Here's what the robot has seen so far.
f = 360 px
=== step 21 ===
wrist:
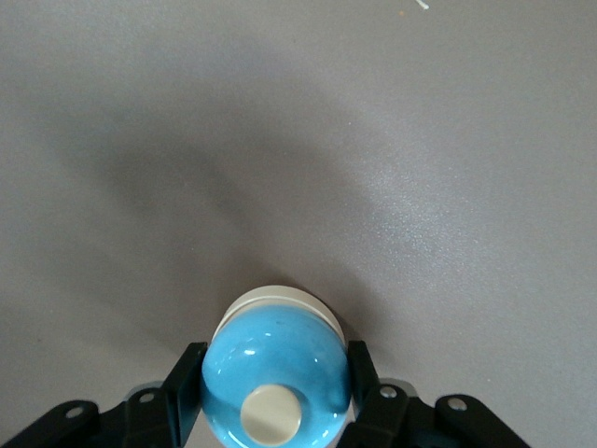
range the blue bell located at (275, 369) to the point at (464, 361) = 0.09 meters
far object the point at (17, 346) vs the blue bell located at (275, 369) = The point at (17, 346)
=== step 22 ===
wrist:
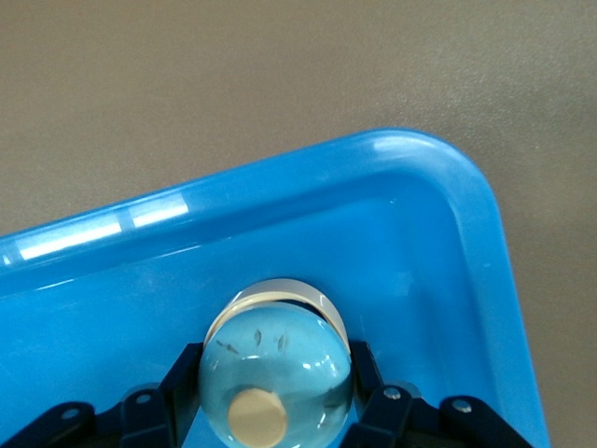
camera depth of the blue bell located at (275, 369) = 0.12 meters
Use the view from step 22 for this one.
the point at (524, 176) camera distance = 0.14 meters
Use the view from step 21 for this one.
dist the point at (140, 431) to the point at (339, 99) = 0.13 meters
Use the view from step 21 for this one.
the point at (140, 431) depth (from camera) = 0.09 meters
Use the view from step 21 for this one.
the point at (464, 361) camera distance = 0.16 meters
